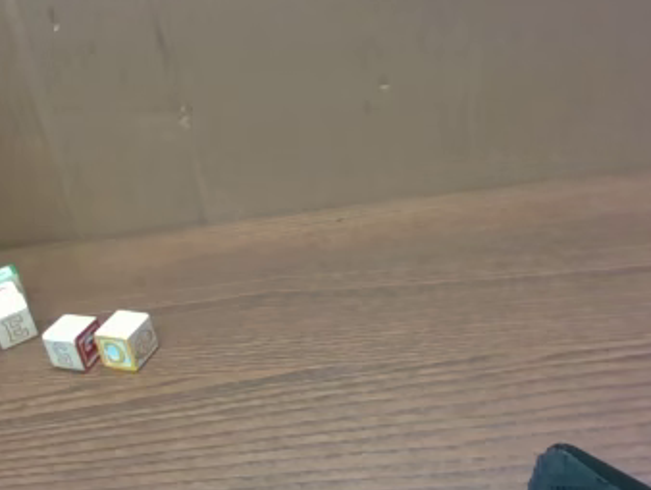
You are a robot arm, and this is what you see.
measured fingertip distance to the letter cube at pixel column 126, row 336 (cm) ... 34.6
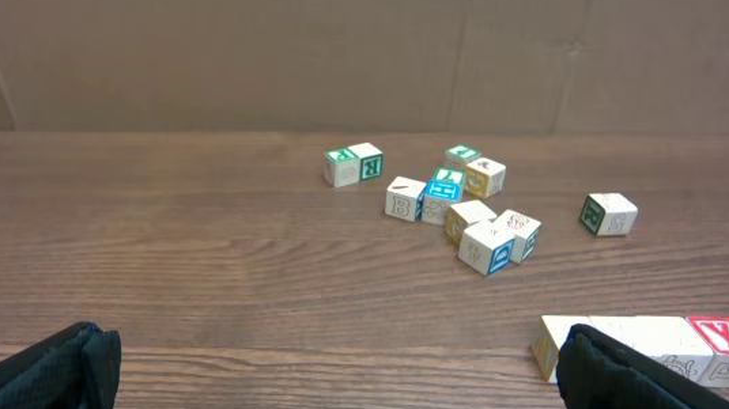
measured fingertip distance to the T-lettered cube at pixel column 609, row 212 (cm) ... 38.6
